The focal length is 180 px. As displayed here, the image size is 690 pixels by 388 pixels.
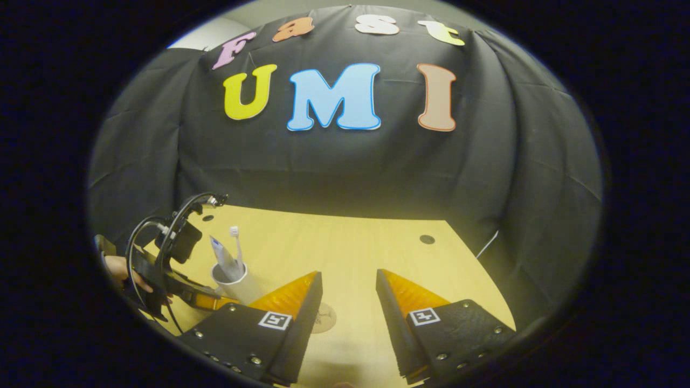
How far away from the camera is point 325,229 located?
20.22 inches

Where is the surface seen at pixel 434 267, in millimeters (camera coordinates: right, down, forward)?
(222, 191, 357)

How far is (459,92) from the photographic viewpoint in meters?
0.402

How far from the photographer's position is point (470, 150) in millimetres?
476

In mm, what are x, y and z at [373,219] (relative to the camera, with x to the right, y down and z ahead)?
(98, 81, 596)

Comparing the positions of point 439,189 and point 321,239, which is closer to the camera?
point 321,239

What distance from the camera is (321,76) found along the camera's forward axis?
48.0 cm

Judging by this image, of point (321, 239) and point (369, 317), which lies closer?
point (369, 317)

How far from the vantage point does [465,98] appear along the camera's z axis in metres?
0.405

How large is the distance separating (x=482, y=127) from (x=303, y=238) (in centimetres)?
74.1

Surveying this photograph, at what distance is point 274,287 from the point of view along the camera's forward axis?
27.2 cm

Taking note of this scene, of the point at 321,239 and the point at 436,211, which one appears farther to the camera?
the point at 436,211

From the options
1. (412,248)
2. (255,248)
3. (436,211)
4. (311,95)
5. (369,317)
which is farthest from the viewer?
(436,211)

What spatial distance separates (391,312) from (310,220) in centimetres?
49.9

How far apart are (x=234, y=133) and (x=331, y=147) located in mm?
462

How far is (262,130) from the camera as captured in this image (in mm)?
591

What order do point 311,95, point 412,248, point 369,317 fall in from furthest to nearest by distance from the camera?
1. point 311,95
2. point 412,248
3. point 369,317

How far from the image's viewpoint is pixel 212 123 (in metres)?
0.583

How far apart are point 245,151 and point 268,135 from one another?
135 mm

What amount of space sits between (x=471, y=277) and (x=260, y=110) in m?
0.959

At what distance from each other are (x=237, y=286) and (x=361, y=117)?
59.7cm

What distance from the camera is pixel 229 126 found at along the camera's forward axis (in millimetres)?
589

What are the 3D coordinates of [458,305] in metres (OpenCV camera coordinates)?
(0.064, 0.068, 0.064)
